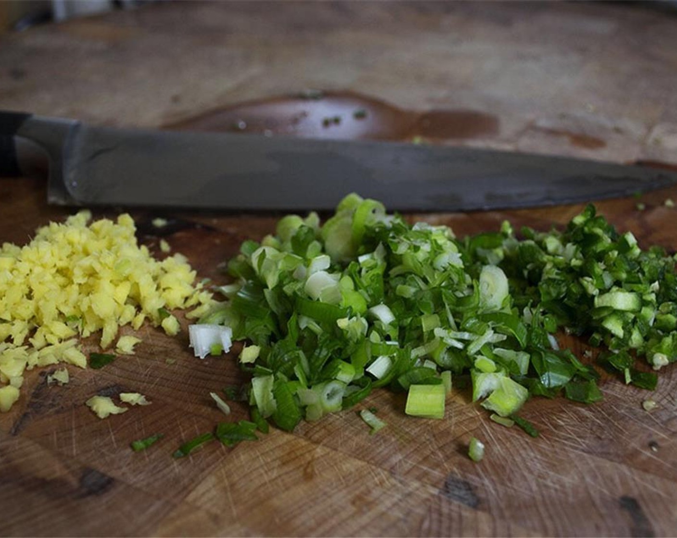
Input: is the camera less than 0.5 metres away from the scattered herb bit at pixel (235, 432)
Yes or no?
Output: Yes
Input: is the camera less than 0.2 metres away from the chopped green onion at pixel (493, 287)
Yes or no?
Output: No
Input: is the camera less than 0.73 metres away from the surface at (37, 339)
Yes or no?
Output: Yes
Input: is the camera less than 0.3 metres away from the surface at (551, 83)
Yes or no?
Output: No
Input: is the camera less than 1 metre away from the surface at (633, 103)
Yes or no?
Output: Yes
